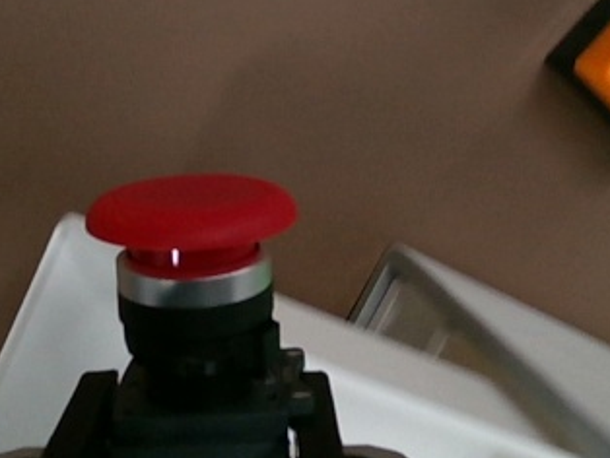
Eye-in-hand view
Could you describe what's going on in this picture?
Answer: A red mushroom-head push button with a silver collar and black base stands in the foreground, over what looks like a white tray or bin. Next to it is a grey-rimmed container, and part of an orange and black object shows in the upper right corner. Everything is set against a plain brown surface.
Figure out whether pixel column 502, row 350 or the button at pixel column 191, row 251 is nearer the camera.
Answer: the button at pixel column 191, row 251
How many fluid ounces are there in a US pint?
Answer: There are 16 US fluid ounces in a US pint.
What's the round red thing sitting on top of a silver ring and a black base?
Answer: A red mushroom-head push button.
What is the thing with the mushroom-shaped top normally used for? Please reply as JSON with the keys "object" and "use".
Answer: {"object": "push button", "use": "pressed by hand to trigger or stop a machine, often as an emergency stop"}
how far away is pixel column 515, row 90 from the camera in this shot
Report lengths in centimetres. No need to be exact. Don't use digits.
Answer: forty-four centimetres
